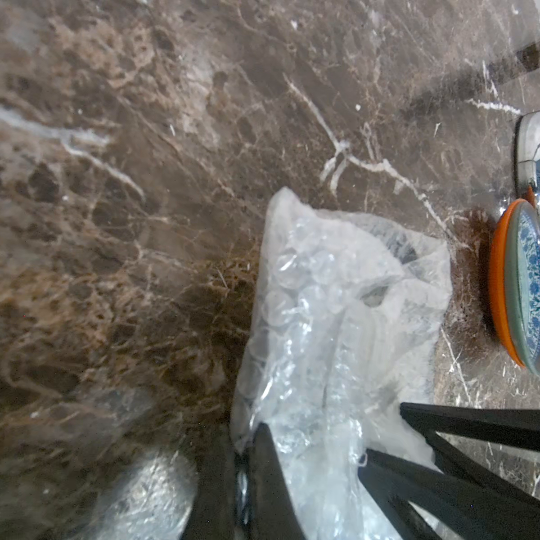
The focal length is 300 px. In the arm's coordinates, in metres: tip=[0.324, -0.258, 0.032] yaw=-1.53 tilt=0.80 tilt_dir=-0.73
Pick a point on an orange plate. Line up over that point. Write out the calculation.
Orange plate: at (497, 252)
Going straight down, the gripper lands at: (205, 419)
Offset right in the image ≈ 0.271 m
Offset up in the image ≈ 0.074 m
Image right, in the arm's axes = (cos(yaw), sin(yaw)) = (cos(-1.53), sin(-1.53)) = (0.041, -0.999)
Image up, in the arm's axes = (-sin(yaw), cos(yaw)) = (0.999, 0.041)
Move = offset right * image right + offset up * image up = 0.271 * (0.041, -0.999) + 0.074 * (0.999, 0.041) = (0.085, -0.268) m
Goal = tip + move = (0.324, -0.258) + (0.085, -0.268) = (0.409, -0.526) m
Length of the move = sqrt(0.085^2 + (-0.268)^2) = 0.281 m
Lined up to begin with (within 0.02 m)? 0.281 >= 0.02, so no
